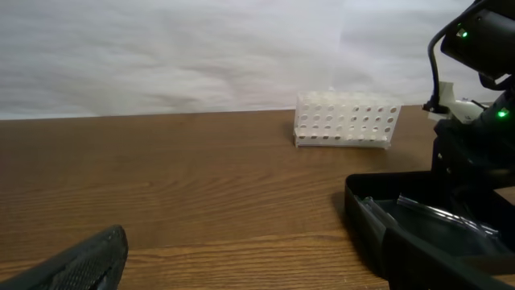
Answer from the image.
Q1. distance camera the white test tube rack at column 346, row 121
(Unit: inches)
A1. approximately 18.9 in

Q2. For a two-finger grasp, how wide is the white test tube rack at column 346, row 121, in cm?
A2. approximately 9.9 cm

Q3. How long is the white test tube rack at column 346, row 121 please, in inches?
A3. approximately 7.5 in

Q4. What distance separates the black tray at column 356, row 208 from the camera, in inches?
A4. approximately 12.0 in

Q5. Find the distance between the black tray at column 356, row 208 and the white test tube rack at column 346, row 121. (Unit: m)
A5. approximately 0.217 m

